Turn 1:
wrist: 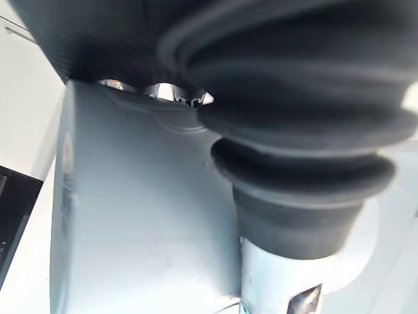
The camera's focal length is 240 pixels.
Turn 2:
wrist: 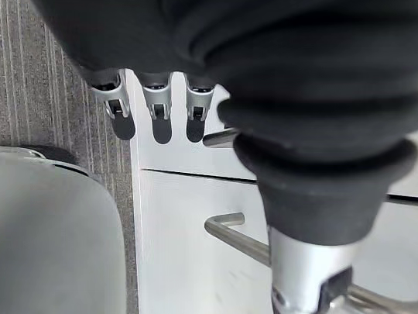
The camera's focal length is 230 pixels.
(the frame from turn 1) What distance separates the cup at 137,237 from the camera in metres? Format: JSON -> {"value_m": 0.067}
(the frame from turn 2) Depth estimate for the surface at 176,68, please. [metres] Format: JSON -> {"value_m": 0.079}
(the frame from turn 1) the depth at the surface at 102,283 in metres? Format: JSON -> {"value_m": 0.060}
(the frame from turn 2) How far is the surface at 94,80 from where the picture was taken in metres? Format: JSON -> {"value_m": 0.120}
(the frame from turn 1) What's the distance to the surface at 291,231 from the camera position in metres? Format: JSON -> {"value_m": 0.064}
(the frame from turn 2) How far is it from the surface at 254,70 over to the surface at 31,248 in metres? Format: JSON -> {"value_m": 0.149}
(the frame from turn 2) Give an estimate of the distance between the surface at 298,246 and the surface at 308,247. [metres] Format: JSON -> {"value_m": 0.003}
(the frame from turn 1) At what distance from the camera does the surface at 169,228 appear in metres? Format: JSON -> {"value_m": 0.072}
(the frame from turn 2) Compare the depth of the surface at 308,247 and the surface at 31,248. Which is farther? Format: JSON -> {"value": "surface at 31,248"}
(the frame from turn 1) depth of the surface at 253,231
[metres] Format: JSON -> {"value_m": 0.071}
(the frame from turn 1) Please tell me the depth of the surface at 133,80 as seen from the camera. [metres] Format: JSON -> {"value_m": 0.087}
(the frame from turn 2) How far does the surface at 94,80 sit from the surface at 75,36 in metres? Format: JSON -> {"value_m": 0.051}
